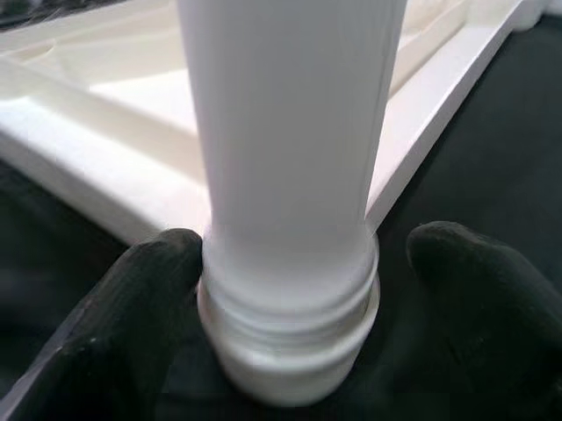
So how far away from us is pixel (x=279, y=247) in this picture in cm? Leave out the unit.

7.4

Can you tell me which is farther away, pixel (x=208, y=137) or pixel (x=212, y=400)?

pixel (x=212, y=400)

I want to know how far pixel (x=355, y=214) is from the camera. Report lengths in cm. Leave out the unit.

7.7

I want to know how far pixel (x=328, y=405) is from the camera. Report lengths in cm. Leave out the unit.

9.5

